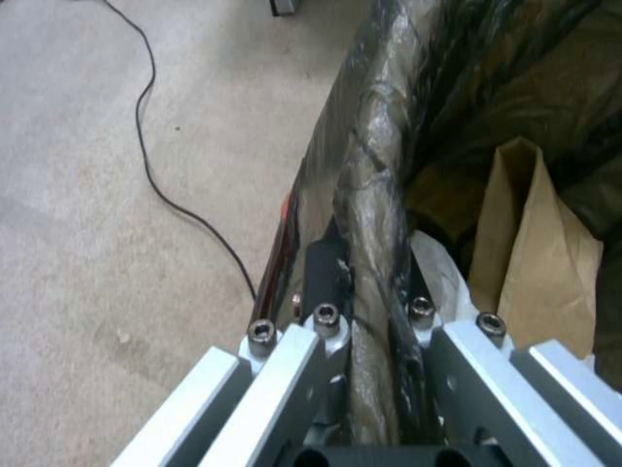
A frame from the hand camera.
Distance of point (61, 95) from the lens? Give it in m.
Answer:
0.98 meters
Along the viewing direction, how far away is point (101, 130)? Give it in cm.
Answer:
85 centimeters
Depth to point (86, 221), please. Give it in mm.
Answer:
706 millimeters
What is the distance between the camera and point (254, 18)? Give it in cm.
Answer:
93 centimeters
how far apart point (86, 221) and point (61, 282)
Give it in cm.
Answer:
11 centimeters
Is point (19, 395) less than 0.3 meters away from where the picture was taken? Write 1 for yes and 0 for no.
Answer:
0
